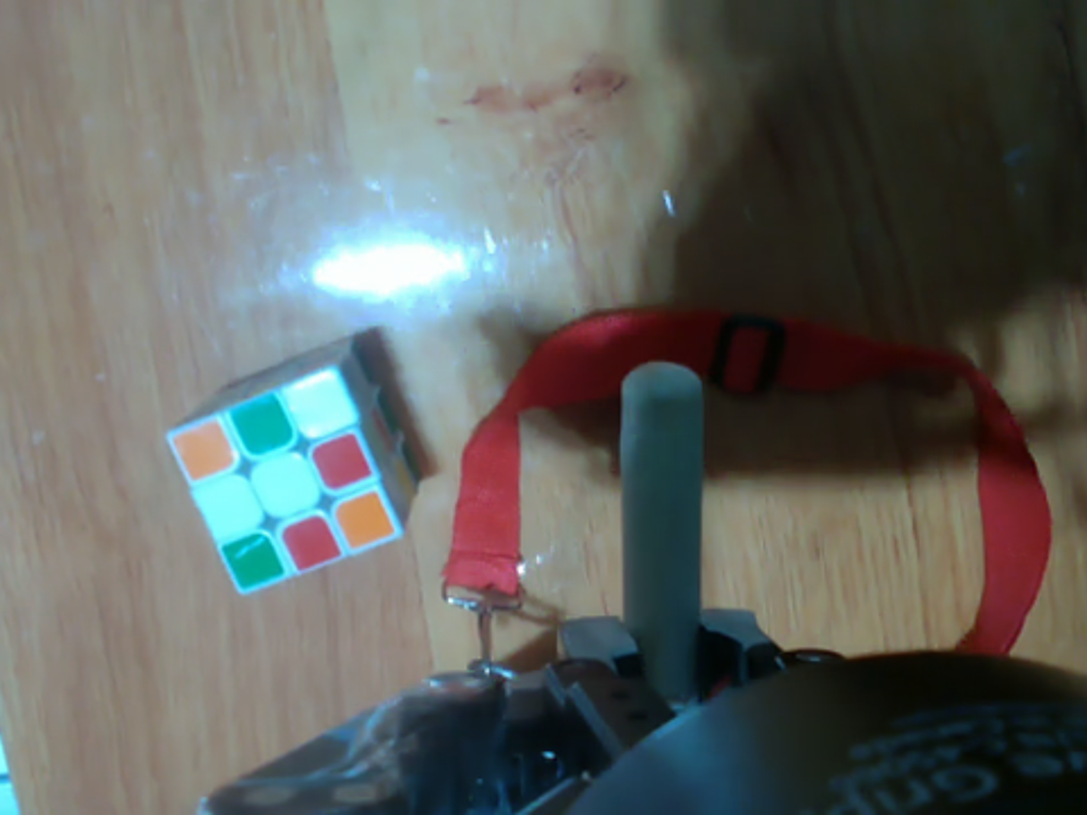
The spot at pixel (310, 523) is 2.2in above the table.
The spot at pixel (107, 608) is 0.0in above the table.
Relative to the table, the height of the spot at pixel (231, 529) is 2.2in.
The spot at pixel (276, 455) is 2.2in above the table.
